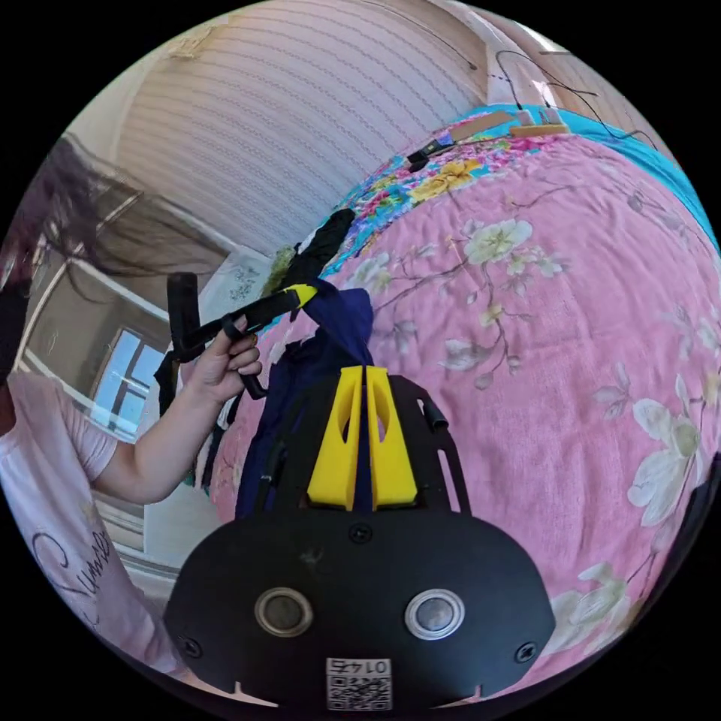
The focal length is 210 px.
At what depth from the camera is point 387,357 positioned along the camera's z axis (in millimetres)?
293

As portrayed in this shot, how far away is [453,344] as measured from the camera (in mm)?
227

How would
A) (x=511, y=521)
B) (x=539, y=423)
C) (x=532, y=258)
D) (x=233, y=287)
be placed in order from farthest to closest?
1. (x=233, y=287)
2. (x=532, y=258)
3. (x=539, y=423)
4. (x=511, y=521)

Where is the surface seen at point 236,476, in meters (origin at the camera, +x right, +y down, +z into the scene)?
(-0.388, 0.336, 0.534)

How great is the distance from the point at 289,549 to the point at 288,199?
2006 mm

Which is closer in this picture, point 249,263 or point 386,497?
point 386,497

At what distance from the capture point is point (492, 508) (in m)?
0.126

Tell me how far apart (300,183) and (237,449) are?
5.884 feet

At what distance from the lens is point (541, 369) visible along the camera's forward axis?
0.146m

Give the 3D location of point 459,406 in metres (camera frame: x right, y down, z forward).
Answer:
(0.096, 0.038, 0.193)

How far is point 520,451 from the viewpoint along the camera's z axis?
0.436 feet

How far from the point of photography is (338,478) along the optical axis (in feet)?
0.207

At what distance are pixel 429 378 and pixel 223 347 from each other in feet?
0.815

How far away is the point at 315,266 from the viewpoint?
2.570 feet

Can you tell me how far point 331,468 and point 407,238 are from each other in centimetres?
44.4

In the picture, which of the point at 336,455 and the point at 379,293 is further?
the point at 379,293

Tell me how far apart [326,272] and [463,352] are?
602 millimetres

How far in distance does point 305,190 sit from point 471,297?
5.776 feet

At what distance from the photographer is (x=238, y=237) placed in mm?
1637

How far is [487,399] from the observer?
17.4cm

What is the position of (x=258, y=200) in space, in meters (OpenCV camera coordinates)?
(-0.872, -1.409, 1.316)

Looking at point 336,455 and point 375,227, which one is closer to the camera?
point 336,455

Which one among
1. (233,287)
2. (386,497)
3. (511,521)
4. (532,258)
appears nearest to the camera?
(386,497)
